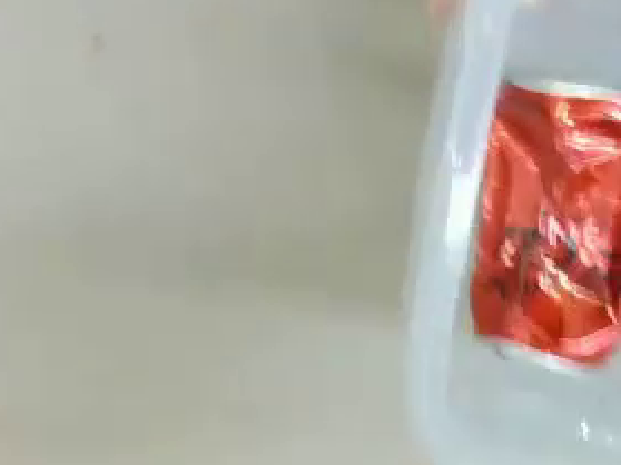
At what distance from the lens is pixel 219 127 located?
0.387 m

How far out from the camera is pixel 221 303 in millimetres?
395

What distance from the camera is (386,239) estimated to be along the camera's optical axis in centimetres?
40.1

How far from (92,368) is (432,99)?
21.5 cm

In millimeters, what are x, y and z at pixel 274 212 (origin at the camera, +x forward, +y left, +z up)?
(394, 17, 10)

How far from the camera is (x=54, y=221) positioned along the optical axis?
0.382m

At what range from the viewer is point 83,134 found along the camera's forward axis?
1.244 feet

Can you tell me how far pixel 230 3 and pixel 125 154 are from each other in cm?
8.8

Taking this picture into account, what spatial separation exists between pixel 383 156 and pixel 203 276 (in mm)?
106

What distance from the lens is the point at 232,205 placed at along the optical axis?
39.1 cm

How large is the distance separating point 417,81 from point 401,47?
1.8 cm

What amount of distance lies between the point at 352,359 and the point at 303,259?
57mm

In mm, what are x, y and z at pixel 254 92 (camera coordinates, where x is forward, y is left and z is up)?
(387, 27, 68)

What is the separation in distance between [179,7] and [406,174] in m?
0.138

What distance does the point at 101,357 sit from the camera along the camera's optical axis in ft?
1.281

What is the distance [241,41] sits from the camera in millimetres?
383

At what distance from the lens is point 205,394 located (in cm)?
39.8

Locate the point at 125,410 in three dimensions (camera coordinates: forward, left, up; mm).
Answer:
(394, 95, -88)
